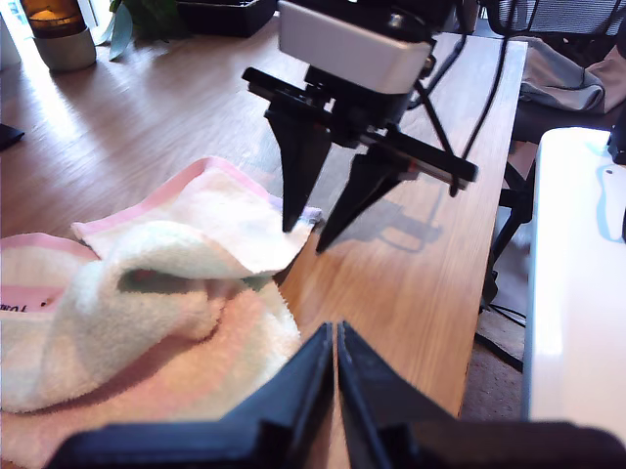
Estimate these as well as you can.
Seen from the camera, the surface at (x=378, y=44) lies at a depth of 19.2 cm.
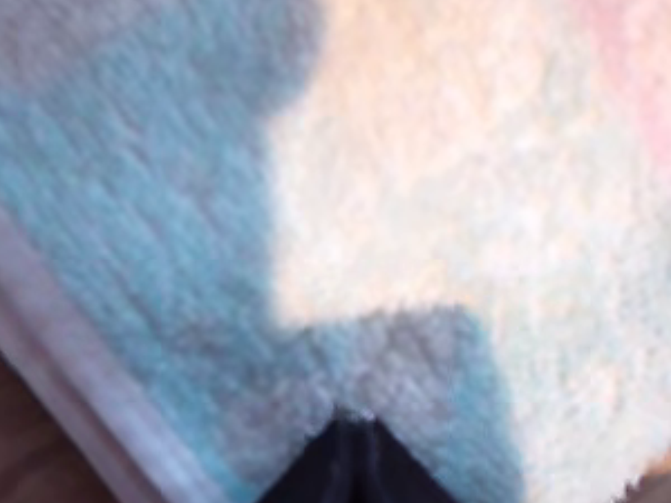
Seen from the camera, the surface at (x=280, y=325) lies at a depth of 11.8 cm.
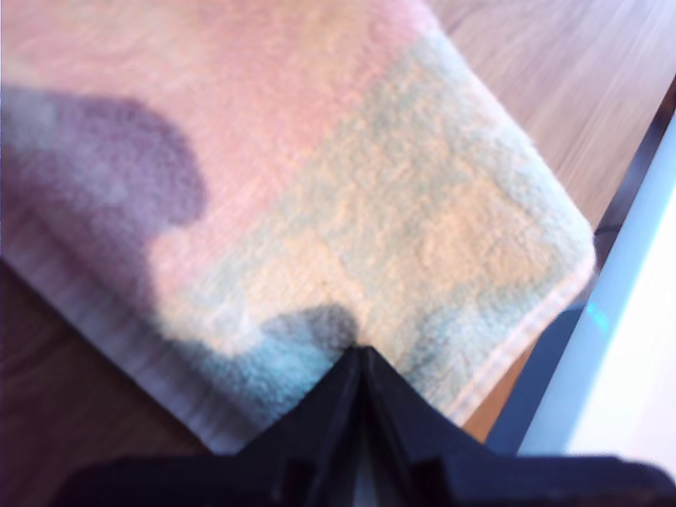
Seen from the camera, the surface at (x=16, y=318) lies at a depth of 10.9 cm.
